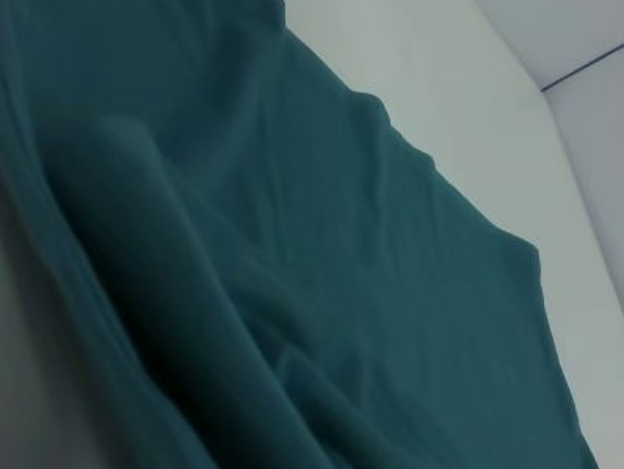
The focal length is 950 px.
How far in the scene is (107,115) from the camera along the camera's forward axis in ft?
1.12

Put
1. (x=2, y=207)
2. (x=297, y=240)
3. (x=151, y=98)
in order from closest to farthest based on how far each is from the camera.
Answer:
(x=2, y=207)
(x=151, y=98)
(x=297, y=240)

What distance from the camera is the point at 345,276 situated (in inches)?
17.86

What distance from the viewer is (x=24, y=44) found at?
0.32 meters

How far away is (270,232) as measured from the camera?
1.338ft

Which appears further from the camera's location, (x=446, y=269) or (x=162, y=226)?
(x=446, y=269)

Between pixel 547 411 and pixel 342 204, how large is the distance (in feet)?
0.75

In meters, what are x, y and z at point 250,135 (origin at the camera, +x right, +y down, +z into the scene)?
(-0.028, -0.045, 0.435)

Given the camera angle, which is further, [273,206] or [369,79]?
[369,79]

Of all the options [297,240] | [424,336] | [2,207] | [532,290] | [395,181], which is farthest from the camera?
[532,290]

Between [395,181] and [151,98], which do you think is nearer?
[151,98]

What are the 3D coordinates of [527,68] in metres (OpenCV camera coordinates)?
(0.256, -0.198, 1.159)

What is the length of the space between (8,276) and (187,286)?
5.3 centimetres

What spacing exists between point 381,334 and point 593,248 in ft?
2.05

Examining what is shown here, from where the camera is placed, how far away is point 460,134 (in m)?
0.76

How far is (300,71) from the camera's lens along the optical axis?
1.719 ft

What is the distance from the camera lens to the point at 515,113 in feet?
3.25

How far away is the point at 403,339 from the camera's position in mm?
479

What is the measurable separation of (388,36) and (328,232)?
0.971ft

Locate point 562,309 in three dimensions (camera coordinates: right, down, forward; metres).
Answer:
(0.205, 0.062, 0.792)

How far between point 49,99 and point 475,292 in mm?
360

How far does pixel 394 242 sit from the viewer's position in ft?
1.74

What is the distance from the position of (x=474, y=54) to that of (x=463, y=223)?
0.34 meters
